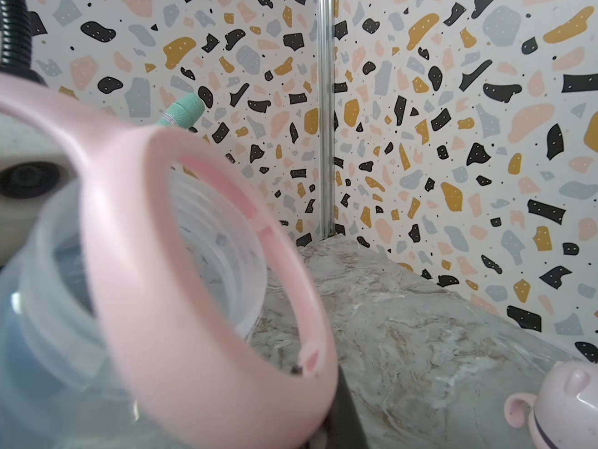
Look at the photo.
Please compare point <353, 148> and point <244, 6> and say which is nearer to the camera.
[1] point <353, 148>
[2] point <244, 6>
Answer:
[2]
How far does point <521, 234> lie from the point of view of this shot?
[1] 1290 millimetres
[2] 817 millimetres
[3] 328 millimetres
[4] 518 millimetres
Answer:
[4]
Camera-to-point <366, 321> range?
[1] 565 millimetres
[2] 234 millimetres
[3] 364 millimetres
Answer:
[1]
How long would a straight line from point <521, 234> to point <353, 148> be?
[1] 741 millimetres
[2] 1290 millimetres
[3] 244 millimetres
[4] 426 millimetres
Answer:
[4]
Estimate the real-world distance between point <206, 71> and point <316, 210>.
[1] 935 millimetres
[2] 451 millimetres
Answer:
[2]
Say how far point <251, 59> is from point <366, 321>.
[1] 583 millimetres
[2] 183 millimetres
[3] 327 millimetres
[4] 103 millimetres
Answer:
[1]
At what distance from the camera does point <316, 210> appear?
[1] 915 millimetres
[2] 2010 millimetres
Answer:
[1]
What is the depth value of point <251, 59>?
[1] 344 millimetres
[2] 171 millimetres
[3] 690 millimetres
[4] 85 millimetres
Answer:
[3]
